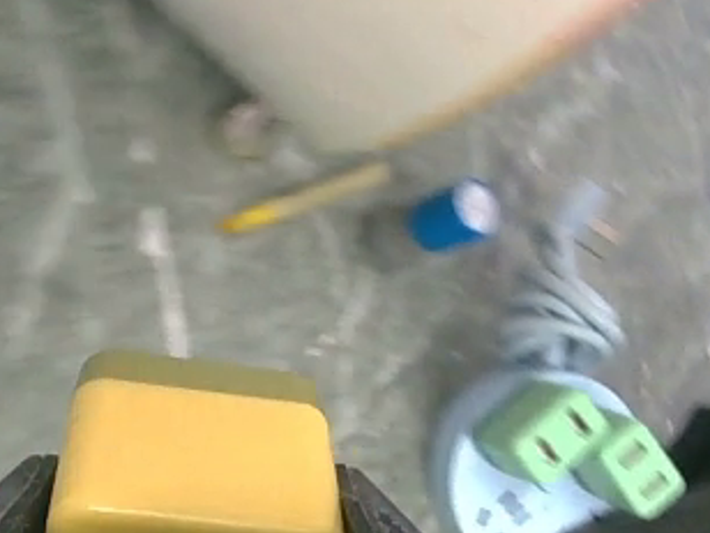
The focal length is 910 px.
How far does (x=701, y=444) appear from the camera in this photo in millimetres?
480

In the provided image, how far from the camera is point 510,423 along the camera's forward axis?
0.39 metres

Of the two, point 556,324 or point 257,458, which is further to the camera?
point 556,324

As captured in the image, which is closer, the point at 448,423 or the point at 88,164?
the point at 88,164

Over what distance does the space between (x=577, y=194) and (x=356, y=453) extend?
0.24 m

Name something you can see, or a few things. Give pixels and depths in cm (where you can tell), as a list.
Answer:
- yellow USB plug [190, 508]: 11.1 cm
- socket [519, 499]

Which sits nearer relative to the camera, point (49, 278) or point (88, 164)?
point (49, 278)

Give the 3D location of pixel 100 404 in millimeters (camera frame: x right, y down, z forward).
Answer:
(-36, 19, 123)

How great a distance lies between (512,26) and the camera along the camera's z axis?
10.45 inches

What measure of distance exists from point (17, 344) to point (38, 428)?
3.2cm

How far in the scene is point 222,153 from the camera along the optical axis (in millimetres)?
406

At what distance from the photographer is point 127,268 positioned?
36.3 cm

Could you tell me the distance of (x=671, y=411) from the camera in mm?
592

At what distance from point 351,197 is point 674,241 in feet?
0.92

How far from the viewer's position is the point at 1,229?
331 mm

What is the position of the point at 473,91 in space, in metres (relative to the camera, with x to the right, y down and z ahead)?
(0.034, -0.051, 0.283)

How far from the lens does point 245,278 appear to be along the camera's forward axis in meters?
0.40

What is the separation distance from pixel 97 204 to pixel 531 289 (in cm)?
23.4
